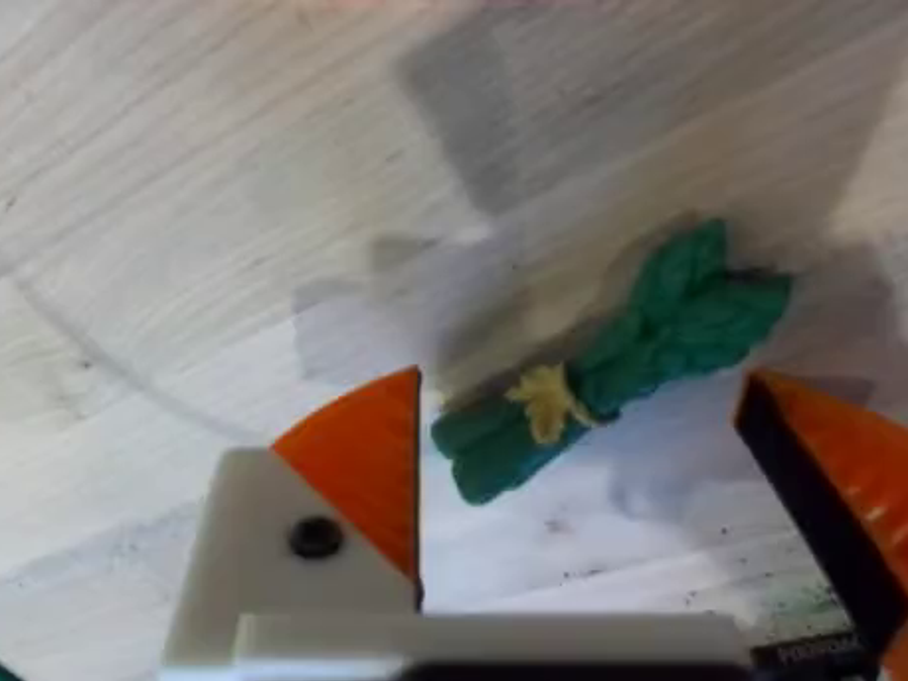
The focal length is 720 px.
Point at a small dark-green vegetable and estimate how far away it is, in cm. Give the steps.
Position in the image: (606, 357)
Endpoints: (458, 489), (743, 269)
Apparent size = √((743 − 458)² + (489 − 269)²) = 360 px
Real size ≈ 9.3 cm
Distance = focal length × real size ÷ apparent size = 720 × 9.3 ÷ 360 = 18.6 cm
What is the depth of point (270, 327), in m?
0.209
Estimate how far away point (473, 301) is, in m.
0.193
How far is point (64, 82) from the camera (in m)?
0.173
